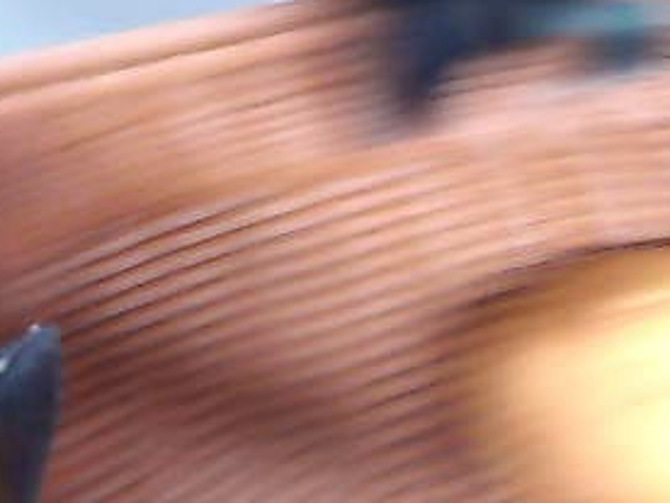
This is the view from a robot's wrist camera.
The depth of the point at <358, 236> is twenty-eight centimetres.
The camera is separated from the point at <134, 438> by twenty-eight centimetres.
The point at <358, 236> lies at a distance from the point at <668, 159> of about nine centimetres.
